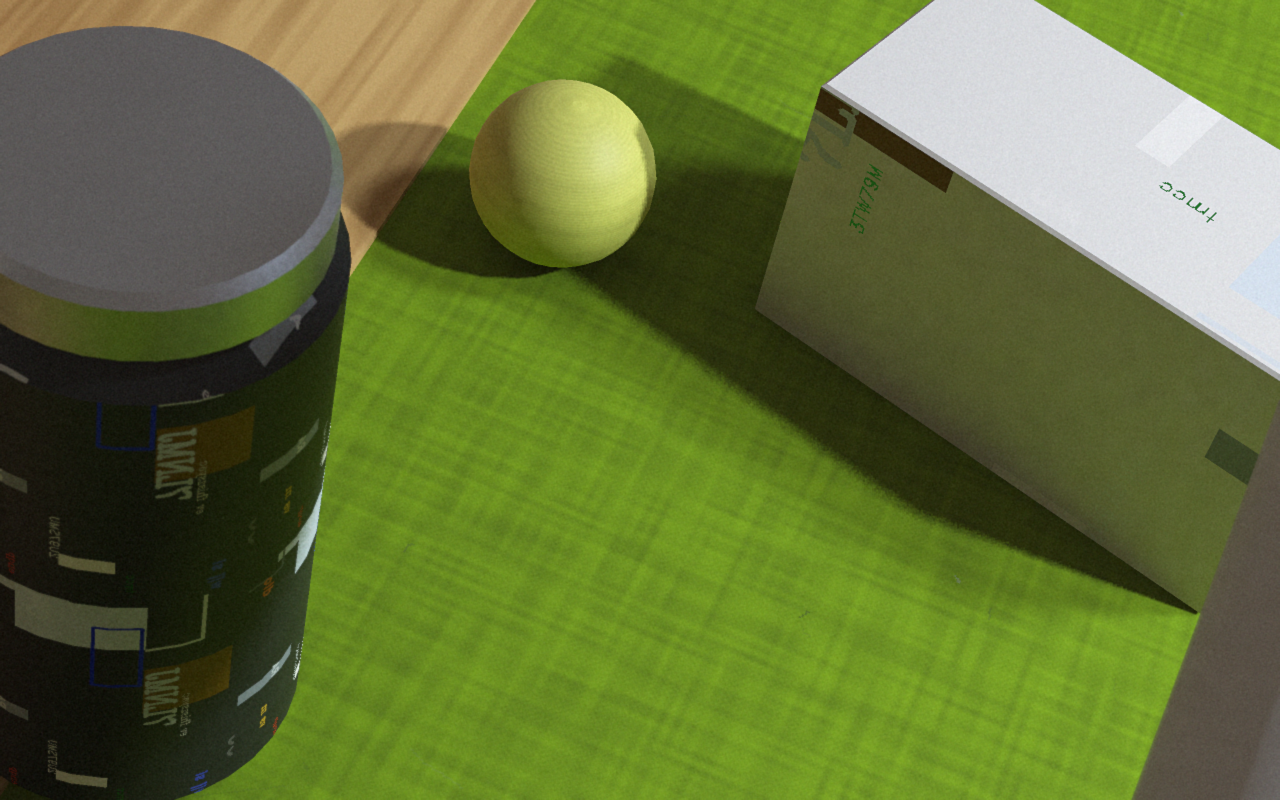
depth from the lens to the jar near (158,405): roughly 394 millimeters
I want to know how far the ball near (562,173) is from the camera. roughly 570 millimeters
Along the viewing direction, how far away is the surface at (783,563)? roughly 553 millimeters
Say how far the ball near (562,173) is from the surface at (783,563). roughly 99 millimeters
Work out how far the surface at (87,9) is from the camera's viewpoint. roughly 629 millimeters
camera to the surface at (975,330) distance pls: roughly 561 millimeters
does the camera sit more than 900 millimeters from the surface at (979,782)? no
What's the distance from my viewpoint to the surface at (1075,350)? roughly 545 millimeters
